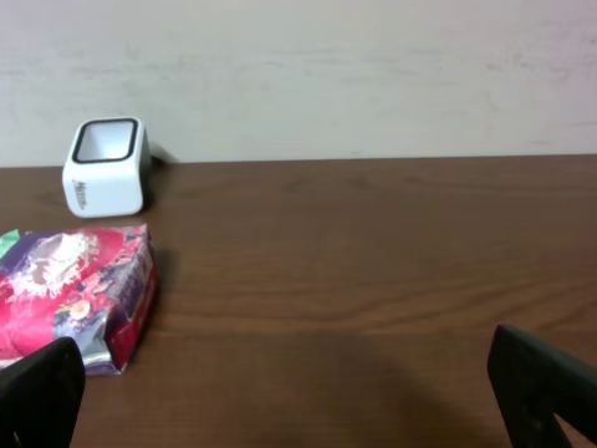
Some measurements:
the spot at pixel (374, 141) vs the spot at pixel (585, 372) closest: the spot at pixel (585, 372)
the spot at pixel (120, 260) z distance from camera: 31 cm
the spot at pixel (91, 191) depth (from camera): 45 cm
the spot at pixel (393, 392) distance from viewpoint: 27 cm
